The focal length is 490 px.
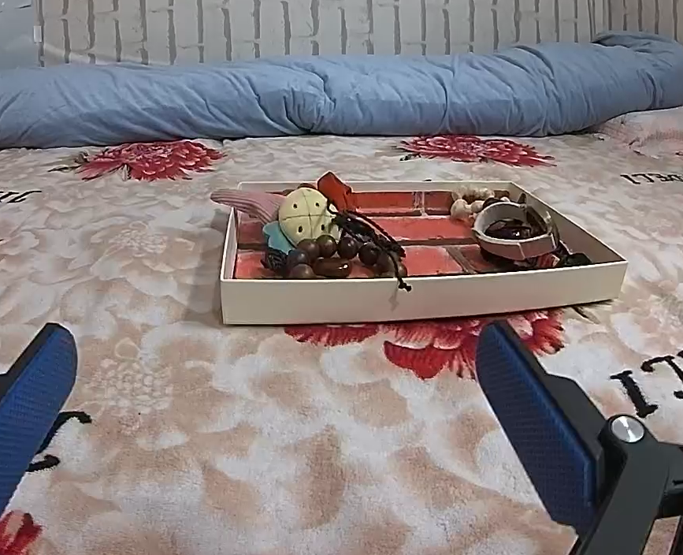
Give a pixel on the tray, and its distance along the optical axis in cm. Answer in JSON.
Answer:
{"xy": [420, 300], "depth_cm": 34.1}

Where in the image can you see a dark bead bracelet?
(337,258)

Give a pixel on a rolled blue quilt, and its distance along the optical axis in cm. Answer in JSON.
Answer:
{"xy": [298, 99], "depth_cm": 90.5}

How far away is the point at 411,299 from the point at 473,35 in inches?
50.17

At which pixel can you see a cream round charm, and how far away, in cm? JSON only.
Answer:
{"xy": [309, 211], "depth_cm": 42.6}

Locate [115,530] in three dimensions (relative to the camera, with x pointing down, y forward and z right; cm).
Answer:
(11.5, 17.5, -9.1)

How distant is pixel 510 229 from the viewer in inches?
17.43

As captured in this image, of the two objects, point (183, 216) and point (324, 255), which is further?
point (183, 216)

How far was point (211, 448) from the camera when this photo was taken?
9.13 inches

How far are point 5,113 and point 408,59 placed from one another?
0.924m

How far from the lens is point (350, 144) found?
888 millimetres

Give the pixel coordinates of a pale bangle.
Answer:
[514, 233]

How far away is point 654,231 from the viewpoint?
1.643ft

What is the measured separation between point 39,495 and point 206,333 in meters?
0.167

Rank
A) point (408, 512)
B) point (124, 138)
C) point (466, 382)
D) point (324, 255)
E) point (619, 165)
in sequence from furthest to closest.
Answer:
point (124, 138) > point (619, 165) > point (324, 255) > point (466, 382) > point (408, 512)

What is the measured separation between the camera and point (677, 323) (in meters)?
0.332

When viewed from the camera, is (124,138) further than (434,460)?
Yes

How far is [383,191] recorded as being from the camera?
0.553 meters

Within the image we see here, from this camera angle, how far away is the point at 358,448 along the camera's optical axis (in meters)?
0.240

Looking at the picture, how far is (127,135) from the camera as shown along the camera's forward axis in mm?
860

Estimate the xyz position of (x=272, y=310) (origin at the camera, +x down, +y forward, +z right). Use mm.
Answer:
(23, 330, -47)

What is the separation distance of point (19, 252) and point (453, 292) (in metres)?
0.399
